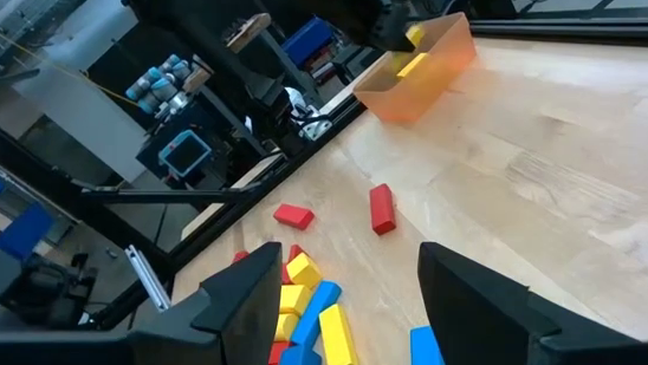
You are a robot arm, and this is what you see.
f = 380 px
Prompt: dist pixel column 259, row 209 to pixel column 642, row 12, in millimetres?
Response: The 3D distance between pixel column 259, row 209 and pixel column 642, row 12 comes to 2057 millimetres.

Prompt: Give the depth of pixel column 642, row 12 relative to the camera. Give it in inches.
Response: Along the camera's viewing axis, pixel column 642, row 12 is 69.4 inches out.

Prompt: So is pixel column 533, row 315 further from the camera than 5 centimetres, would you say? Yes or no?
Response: Yes

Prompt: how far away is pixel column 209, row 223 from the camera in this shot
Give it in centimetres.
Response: Pixel column 209, row 223 appears at a camera distance of 79.5 centimetres.

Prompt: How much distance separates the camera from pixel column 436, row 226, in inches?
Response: The estimated depth of pixel column 436, row 226 from the camera is 16.2 inches.

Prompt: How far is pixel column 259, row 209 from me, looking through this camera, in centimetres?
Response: In camera coordinates, pixel column 259, row 209 has a depth of 73.8 centimetres.

